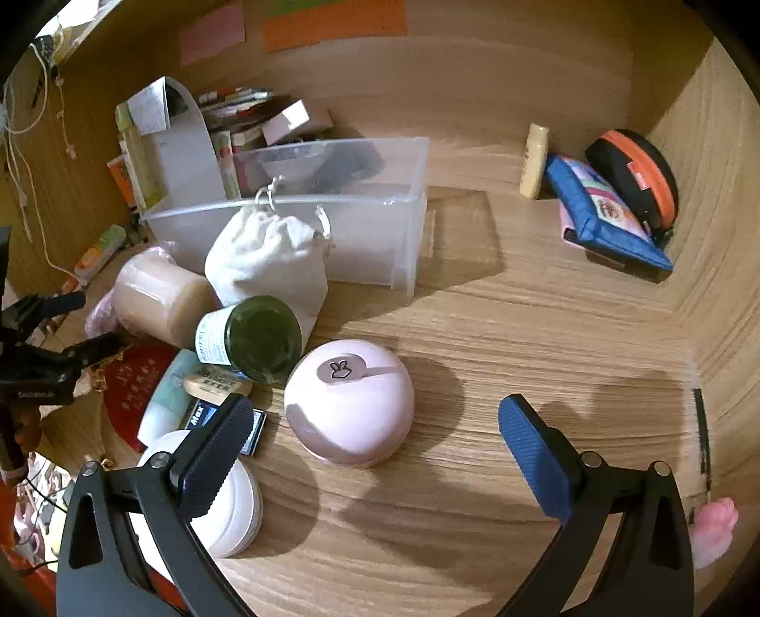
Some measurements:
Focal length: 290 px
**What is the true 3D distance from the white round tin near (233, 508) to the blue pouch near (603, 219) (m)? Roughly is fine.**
0.33 metres.

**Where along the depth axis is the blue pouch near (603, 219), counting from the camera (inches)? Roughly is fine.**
8 inches.

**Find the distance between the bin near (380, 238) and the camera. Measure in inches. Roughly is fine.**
7 inches.

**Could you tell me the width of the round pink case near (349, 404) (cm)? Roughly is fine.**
6 centimetres.

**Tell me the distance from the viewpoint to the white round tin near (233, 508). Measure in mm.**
96 millimetres.

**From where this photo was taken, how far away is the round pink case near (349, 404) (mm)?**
114 millimetres.

